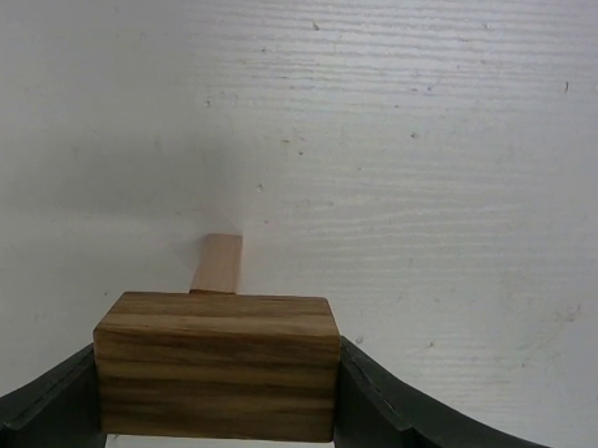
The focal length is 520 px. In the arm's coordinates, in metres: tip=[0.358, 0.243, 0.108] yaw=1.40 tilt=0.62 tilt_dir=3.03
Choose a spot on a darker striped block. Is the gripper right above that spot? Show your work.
Darker striped block: pixel (216, 366)
Going straight down, the gripper lands at: (220, 348)
Gap right in the image ≈ 0.001 m
Gap up in the image ≈ 0.005 m, after correcting for the viewing angle (in raw pixels, the point is below the landing spot)
Image right, in the arm's axes = (cos(yaw), sin(yaw)) = (cos(1.40), sin(1.40)) = (0.170, 0.985)
Image up, in the arm's axes = (-sin(yaw), cos(yaw)) = (-0.985, 0.170)
Move = gap right × image right + gap up × image up = 0.001 × (0.170, 0.985) + 0.005 × (-0.985, 0.170) = (-0.005, 0.002) m
New position = tip + move = (0.358, 0.243) + (-0.005, 0.002) = (0.353, 0.245) m
Distance to move = √((-0.005)² + 0.002²) = 0.005 m
Lined up (within 0.02 m)? 0.005 < 0.02, so yes
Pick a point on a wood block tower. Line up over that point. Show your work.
Wood block tower: pixel (218, 263)
Going straight down, the gripper lands at: (220, 348)
Gap right in the image ≈ -0.005 m
Gap up in the image ≈ 0.014 m
Image right, in the arm's axes = (cos(yaw), sin(yaw)) = (cos(1.40), sin(1.40)) = (0.170, 0.985)
Image up, in the arm's axes = (-sin(yaw), cos(yaw)) = (-0.985, 0.170)
Move = gap right × image right + gap up × image up = -0.005 × (0.170, 0.985) + 0.014 × (-0.985, 0.170) = (-0.015, -0.003) m
New position = tip + move = (0.358, 0.243) + (-0.015, -0.003) = (0.343, 0.240) m
Distance to move = √((-0.015)² + (-0.003)²) = 0.015 m
Lined up before the move (within 0.02 m)? 0.015 < 0.02, so yes
